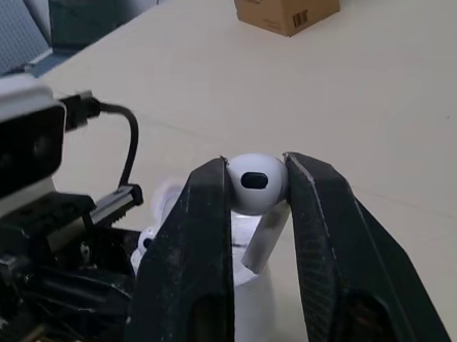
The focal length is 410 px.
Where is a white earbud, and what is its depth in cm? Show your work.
Pixel: (258, 174)
Edges: (254, 153), (264, 212)
Apparent size = √((264 - 254)² + (212 - 153)²) = 60 px
True size ≈ 1.4 cm
Depth = focal length × true size / apparent size = 410 × 1.4 / 60 = 9.6 cm
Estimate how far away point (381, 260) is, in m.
0.064
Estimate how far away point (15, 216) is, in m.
0.178
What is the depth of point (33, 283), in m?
0.159
